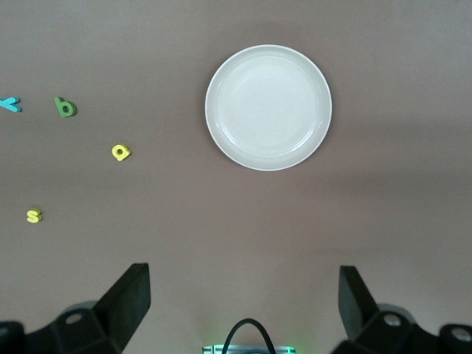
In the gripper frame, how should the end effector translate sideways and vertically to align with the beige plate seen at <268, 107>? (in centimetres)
Go 1.4 centimetres to the right and 9.6 centimetres up.
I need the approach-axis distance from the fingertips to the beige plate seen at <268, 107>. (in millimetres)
About 372 millimetres.
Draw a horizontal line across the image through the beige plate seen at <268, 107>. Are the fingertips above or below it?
In the image, the fingertips are below the beige plate seen at <268, 107>.
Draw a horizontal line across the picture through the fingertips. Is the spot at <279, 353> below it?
Yes.
